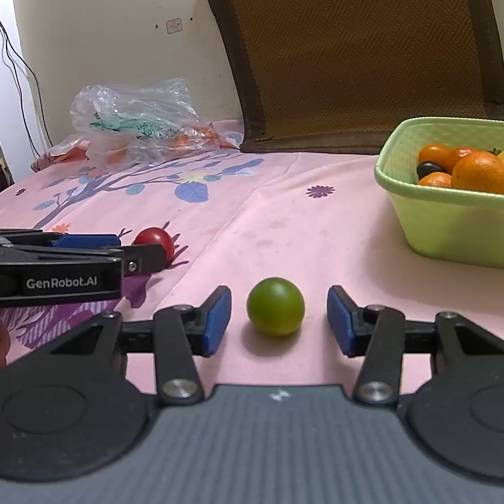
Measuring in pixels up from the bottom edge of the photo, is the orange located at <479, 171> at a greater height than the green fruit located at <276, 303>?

yes

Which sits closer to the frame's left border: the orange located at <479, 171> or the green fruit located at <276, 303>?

the green fruit

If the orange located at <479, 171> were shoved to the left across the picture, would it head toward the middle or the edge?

the middle

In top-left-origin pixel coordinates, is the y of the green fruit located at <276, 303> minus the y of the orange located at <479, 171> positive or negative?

positive

